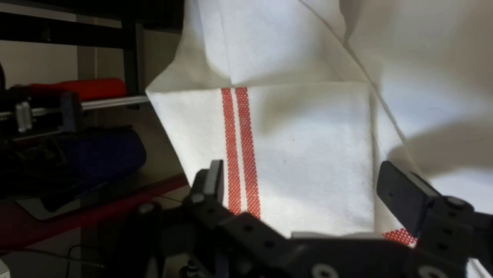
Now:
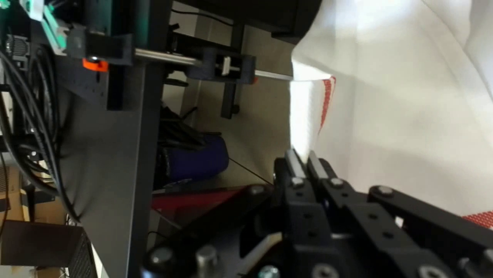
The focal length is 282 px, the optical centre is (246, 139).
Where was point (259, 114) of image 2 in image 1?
hidden
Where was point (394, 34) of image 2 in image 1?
[266, 33]
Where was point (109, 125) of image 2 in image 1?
out of view
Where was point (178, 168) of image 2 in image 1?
[87, 176]
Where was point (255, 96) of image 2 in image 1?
hidden
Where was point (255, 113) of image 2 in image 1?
hidden
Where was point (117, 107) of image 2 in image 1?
out of view
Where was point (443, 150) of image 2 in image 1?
[338, 169]
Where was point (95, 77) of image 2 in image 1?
out of view
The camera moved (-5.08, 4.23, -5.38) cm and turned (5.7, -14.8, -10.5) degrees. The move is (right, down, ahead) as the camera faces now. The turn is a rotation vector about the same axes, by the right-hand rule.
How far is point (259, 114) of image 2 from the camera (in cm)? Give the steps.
Same point in image 1: hidden, so can't triangulate
Estimated depth ≈ 145.3 cm
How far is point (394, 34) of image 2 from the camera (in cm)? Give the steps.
Same point in image 1: (266, 33)
Lens distortion: small
With the camera's turn undone = (266, 33) rotated by (-5.7, 14.8, 10.5) degrees = (358, 71)
Parallax in y = 71 - 34 = 37 px
Pixels from centre = 71 - 139 = -68 px
Depth = (focal length × move down - pixels from centre × move ahead) / parallax = (282 × 4.23 - (-68) × (-5.38)) / 37 = (1192.86 - 365.84) / 37 = 827.02 / 37 = 22.4 cm
